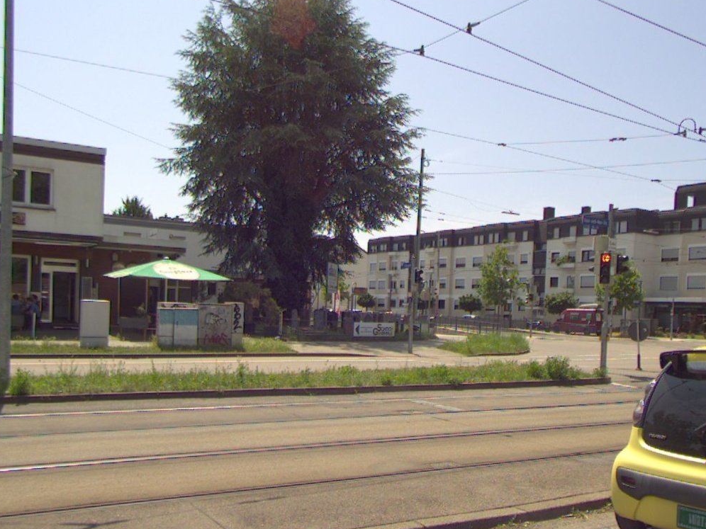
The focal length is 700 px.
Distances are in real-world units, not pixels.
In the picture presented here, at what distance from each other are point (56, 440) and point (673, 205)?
250 ft

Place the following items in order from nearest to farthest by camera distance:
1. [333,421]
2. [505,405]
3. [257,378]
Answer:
[333,421]
[505,405]
[257,378]

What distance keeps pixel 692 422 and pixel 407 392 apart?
8.16m

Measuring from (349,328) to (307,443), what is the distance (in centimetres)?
2251

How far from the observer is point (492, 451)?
7460 mm

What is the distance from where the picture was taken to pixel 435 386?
1323 centimetres

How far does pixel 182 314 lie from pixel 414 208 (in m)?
25.9

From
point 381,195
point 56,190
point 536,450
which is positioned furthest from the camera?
point 381,195

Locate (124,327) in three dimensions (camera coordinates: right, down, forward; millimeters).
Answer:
(-9060, 2394, 27298)

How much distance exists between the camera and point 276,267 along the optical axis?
35495 mm

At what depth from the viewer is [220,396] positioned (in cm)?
1068

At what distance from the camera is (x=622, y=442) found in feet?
15.7

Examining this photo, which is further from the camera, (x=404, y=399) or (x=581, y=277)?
(x=581, y=277)

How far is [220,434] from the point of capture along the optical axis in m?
7.62

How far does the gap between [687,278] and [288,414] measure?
7051 cm

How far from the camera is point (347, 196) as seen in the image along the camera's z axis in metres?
36.3

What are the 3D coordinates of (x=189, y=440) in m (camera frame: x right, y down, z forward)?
(-1.75, 1.80, 7.28)

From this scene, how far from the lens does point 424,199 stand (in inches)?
1555

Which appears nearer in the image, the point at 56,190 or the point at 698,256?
the point at 56,190

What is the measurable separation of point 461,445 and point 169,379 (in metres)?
5.33

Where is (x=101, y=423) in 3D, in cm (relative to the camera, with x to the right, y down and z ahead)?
(-297, 181, 805)

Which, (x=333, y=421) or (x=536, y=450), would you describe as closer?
(x=536, y=450)

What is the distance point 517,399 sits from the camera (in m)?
11.8
